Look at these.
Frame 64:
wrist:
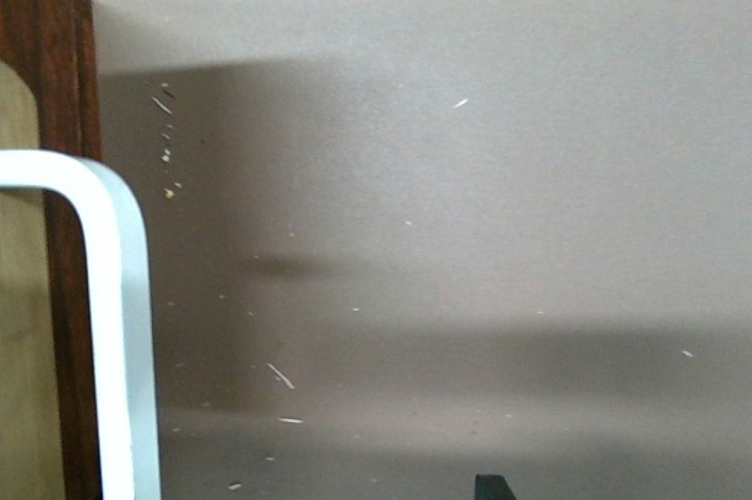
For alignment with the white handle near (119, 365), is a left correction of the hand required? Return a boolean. True
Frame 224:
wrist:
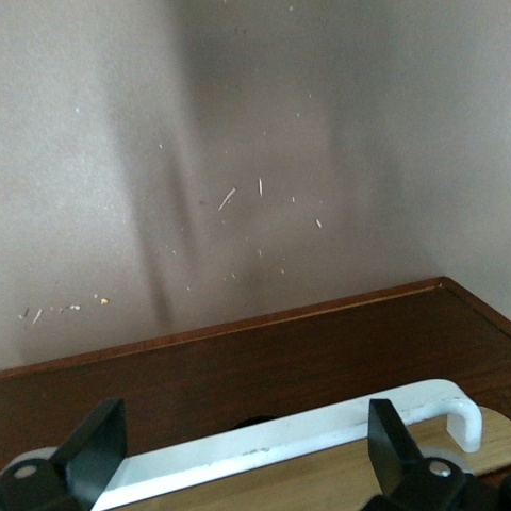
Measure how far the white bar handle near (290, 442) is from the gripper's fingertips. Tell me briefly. Close to 0.022 m.
